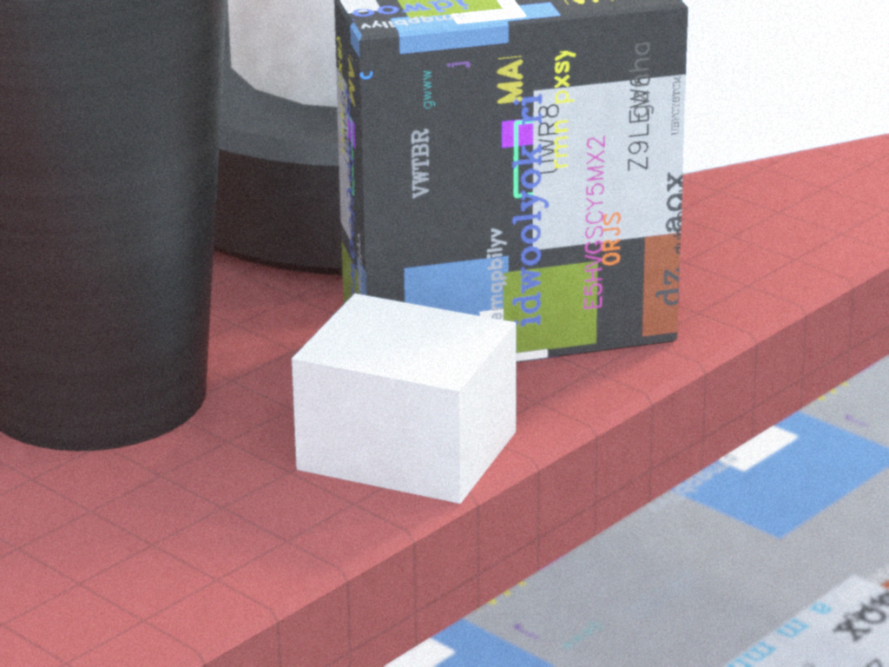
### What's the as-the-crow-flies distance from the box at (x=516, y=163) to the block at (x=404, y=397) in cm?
6.7

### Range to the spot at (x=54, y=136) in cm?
52.2

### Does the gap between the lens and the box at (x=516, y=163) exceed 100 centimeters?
No.

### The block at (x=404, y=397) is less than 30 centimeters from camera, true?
No.

